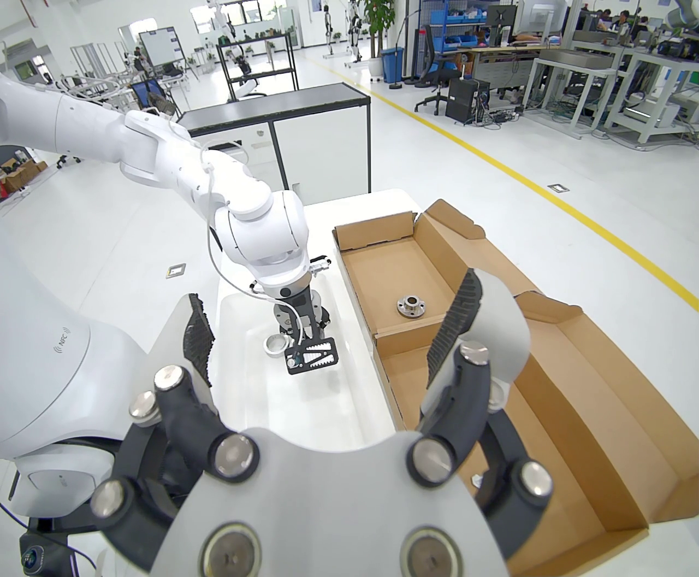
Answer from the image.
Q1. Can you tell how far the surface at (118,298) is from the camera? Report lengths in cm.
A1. 164.8 centimetres

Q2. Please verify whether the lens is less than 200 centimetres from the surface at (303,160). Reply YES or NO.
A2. YES

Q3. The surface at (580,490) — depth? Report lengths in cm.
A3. 30.0 centimetres

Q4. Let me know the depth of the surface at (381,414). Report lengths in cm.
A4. 40.0 centimetres

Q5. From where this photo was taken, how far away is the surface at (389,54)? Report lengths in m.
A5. 4.409 metres

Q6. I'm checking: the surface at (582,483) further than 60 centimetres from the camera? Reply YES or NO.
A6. NO

